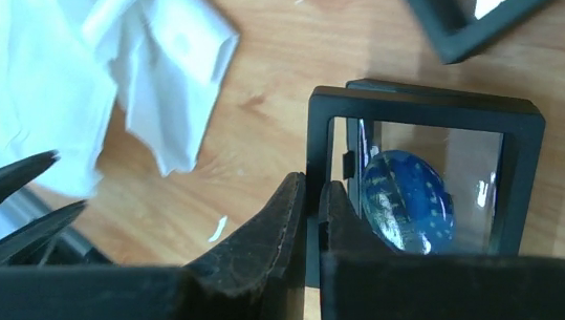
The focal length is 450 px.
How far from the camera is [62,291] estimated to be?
36mm

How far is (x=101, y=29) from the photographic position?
242mm

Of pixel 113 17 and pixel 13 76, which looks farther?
pixel 13 76

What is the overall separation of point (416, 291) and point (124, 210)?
1.296 feet

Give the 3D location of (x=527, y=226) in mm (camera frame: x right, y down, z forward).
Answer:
(84, 23, 147)

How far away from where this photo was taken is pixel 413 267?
3.4 cm

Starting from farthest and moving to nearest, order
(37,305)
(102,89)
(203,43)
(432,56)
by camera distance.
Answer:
(102,89)
(203,43)
(432,56)
(37,305)

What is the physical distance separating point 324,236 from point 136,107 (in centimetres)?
21.6

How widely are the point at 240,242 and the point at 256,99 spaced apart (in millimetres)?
145

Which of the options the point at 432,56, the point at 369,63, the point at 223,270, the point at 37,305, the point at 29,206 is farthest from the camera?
the point at 29,206

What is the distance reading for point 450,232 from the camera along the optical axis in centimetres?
15.7

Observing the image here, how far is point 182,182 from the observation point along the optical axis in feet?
1.023

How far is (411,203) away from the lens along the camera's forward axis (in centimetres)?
16.1

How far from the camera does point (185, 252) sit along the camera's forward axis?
341 millimetres

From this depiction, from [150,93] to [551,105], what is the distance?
226mm

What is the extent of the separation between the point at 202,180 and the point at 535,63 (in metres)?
0.212

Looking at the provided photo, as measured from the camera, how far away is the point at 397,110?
0.129m

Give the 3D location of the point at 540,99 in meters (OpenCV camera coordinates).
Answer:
(0.081, -0.019, 0.131)

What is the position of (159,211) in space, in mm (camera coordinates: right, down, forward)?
(-90, 38, 350)

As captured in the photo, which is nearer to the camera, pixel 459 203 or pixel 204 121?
pixel 459 203

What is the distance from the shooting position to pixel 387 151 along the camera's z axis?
0.165m

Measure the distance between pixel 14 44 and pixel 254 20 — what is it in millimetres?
256

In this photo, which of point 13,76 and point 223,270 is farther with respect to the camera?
point 13,76
